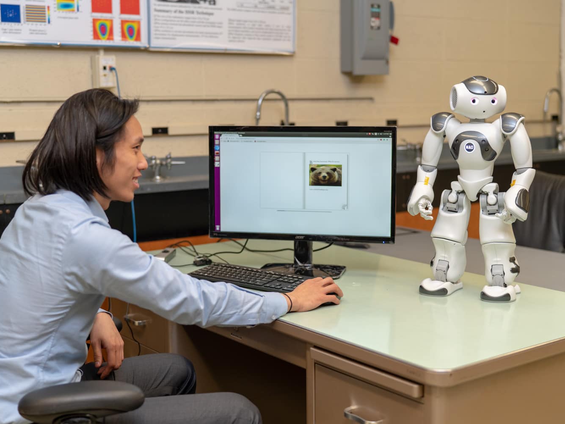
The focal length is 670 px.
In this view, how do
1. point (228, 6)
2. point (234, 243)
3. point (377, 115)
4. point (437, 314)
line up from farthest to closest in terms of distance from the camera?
point (377, 115) → point (228, 6) → point (234, 243) → point (437, 314)

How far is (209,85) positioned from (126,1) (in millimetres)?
550

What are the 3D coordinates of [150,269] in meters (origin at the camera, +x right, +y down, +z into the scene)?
(-0.25, 0.11, 1.29)

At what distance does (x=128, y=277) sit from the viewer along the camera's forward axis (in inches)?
49.6

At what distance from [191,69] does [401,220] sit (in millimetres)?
1380

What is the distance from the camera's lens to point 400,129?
392 cm

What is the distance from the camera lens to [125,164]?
1385 mm

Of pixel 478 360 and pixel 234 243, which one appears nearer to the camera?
pixel 478 360

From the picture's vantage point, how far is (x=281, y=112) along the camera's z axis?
3492 millimetres

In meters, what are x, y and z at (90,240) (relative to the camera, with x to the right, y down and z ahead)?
(-0.35, 0.05, 1.24)

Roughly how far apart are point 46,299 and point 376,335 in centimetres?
64

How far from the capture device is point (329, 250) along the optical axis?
7.32ft

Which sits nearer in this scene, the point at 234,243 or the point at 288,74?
the point at 234,243

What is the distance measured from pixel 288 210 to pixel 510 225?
594 millimetres

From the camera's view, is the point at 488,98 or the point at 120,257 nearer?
the point at 120,257

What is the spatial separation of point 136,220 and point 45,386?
151 centimetres

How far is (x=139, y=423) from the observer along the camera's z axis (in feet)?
4.28

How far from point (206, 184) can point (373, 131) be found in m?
1.23

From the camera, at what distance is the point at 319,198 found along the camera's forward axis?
72.6 inches

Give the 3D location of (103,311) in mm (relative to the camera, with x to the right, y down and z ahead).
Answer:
(-453, 254, 1699)

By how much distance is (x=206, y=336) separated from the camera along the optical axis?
6.36ft

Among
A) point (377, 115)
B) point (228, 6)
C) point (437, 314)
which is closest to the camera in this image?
point (437, 314)

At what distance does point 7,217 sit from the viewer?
94.9 inches
